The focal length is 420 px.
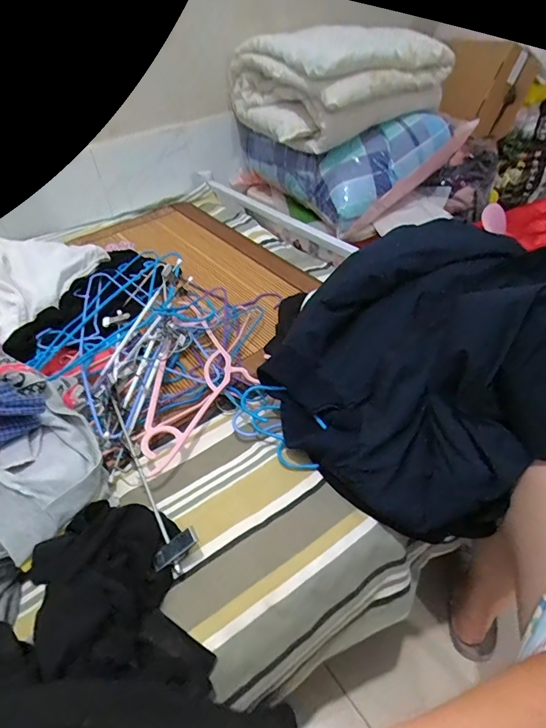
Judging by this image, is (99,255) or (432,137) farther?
(432,137)

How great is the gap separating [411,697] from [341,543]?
45.3 centimetres

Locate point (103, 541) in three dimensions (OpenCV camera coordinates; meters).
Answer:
(-0.195, 0.205, 0.486)

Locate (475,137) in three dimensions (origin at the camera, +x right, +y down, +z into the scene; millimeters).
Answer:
(735, -823, 1530)

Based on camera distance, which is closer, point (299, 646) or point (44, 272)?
point (299, 646)

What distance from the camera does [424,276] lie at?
0.671m

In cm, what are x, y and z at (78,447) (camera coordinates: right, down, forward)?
(-26.2, 11.3, 57.0)

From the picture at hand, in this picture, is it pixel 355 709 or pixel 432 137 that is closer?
pixel 355 709

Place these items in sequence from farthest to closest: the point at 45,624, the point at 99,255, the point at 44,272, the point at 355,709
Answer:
the point at 99,255, the point at 44,272, the point at 355,709, the point at 45,624

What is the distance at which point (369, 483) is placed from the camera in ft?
1.762

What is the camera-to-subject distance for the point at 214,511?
1.884ft

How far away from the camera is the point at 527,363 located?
47.3 cm

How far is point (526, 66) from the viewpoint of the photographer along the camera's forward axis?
5.388ft

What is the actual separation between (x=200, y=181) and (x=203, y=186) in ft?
0.289

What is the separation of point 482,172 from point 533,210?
365 millimetres

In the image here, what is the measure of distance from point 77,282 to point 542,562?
36.57 inches

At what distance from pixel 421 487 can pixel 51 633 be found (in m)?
0.428

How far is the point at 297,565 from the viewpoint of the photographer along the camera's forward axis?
51.8 cm

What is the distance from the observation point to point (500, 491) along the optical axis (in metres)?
0.508

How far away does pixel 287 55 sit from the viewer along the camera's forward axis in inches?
44.64

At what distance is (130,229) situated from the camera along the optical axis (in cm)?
128.2

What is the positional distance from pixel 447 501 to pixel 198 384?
1.362ft

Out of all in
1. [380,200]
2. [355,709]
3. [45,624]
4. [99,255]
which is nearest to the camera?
[45,624]
